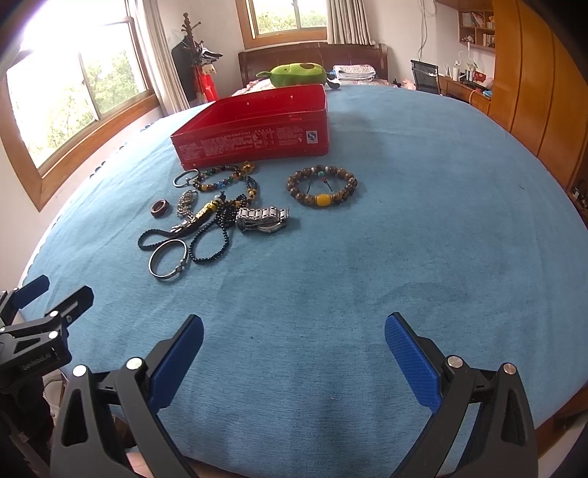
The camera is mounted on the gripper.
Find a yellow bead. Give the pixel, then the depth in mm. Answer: x=323, y=200, 228 mm
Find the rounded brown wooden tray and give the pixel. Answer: not in the image
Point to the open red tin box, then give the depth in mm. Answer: x=253, y=142, 290 mm
